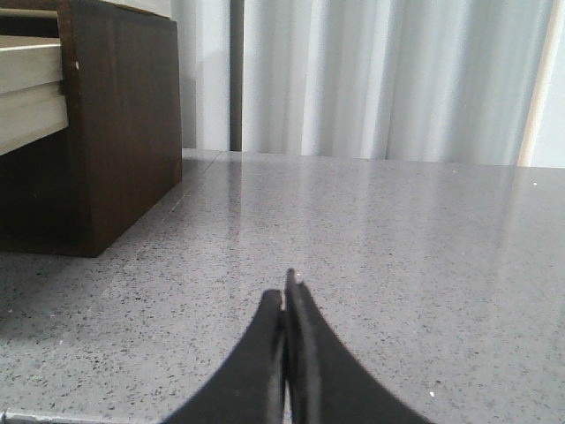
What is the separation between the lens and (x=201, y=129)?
2.614 ft

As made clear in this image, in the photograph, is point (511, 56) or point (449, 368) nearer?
point (449, 368)

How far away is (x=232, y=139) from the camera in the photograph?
0.799 metres

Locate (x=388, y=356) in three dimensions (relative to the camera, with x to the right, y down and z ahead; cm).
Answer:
(6.9, 9.7, 27.6)

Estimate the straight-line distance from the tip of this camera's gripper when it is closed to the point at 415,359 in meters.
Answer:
0.190

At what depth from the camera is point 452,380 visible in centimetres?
25.8

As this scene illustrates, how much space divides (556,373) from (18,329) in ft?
1.117

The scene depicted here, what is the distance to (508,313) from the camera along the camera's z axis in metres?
0.329

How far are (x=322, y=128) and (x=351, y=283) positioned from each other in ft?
1.536

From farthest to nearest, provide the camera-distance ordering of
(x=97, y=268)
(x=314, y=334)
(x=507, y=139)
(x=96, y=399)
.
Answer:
(x=507, y=139) > (x=97, y=268) > (x=96, y=399) > (x=314, y=334)

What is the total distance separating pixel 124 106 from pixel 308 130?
0.424m

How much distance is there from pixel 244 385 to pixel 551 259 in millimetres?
444

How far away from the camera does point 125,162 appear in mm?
422

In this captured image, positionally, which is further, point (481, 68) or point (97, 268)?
point (481, 68)

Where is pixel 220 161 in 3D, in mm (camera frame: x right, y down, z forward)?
(-100, -68, 730)

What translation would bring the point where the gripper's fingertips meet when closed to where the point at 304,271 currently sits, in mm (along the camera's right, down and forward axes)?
(18, 28, 259)

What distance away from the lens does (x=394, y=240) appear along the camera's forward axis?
1.470 feet

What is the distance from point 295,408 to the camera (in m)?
0.089

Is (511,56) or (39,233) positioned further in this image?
(511,56)

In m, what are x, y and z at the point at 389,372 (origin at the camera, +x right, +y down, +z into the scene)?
(0.066, 0.102, 0.262)

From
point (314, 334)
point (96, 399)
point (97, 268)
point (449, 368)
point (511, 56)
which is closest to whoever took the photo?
point (314, 334)

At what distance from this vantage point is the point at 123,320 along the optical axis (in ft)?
0.980

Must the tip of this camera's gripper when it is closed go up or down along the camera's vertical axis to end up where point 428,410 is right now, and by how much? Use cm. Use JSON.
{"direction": "down", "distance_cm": 8.0}

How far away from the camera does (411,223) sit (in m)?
0.497

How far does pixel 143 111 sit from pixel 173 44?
0.414 ft

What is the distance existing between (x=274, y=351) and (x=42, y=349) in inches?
9.57

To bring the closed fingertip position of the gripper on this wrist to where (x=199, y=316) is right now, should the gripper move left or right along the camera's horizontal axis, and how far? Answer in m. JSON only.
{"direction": "left", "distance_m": 0.059}
